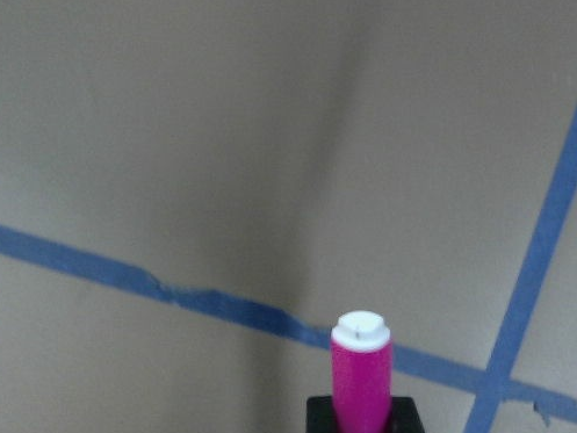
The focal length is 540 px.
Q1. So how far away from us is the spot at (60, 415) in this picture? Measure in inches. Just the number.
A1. 8.0

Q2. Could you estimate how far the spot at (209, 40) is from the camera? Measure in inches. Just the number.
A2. 7.3

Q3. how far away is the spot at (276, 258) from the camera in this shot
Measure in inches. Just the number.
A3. 7.6

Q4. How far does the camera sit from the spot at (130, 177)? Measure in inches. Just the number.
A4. 7.5

